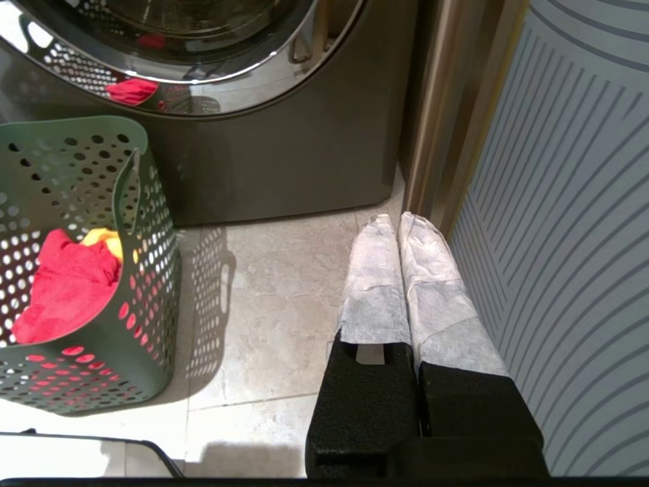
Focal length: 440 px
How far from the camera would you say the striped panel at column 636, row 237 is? approximately 19.8 cm
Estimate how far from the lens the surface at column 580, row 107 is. approximately 23.1 cm
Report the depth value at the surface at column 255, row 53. approximately 64.0 cm
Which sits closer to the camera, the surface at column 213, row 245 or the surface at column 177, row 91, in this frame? the surface at column 177, row 91
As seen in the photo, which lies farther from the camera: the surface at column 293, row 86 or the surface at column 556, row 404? the surface at column 293, row 86
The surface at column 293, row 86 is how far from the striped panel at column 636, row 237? approximately 57.0 cm
